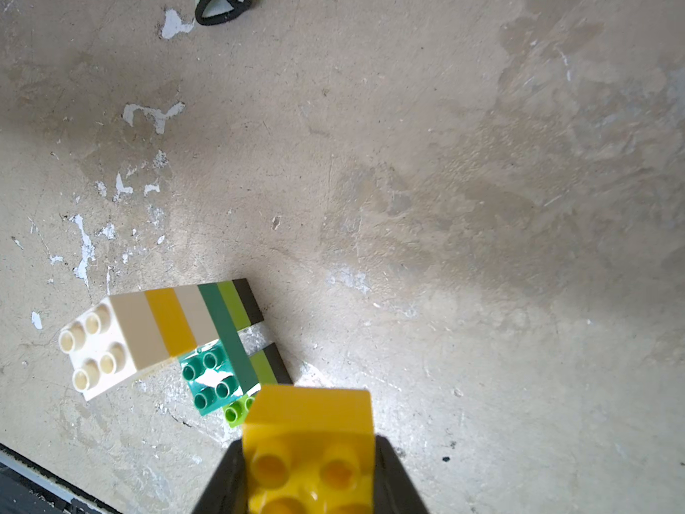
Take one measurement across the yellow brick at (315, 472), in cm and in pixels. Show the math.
Real size ≈ 2.9 cm
Edge pixels: (247, 470), (372, 474)
Apparent size = √((372 − 247)² + (474 − 470)²) = 125 px
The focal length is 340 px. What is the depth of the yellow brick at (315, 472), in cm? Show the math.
Distance = focal length × real size ÷ apparent size = 340 × 2.9 ÷ 125 = 7.9 cm
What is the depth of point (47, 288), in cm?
31.1
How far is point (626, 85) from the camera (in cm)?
17.5
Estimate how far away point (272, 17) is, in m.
0.236
